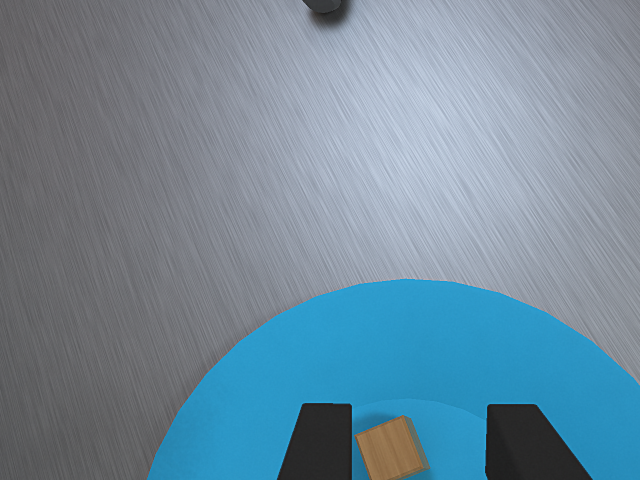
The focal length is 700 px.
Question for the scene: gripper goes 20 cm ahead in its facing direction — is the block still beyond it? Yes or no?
no
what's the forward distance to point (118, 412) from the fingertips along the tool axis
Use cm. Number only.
21.1
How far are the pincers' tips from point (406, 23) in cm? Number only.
29.3
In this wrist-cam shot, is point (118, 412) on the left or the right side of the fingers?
left
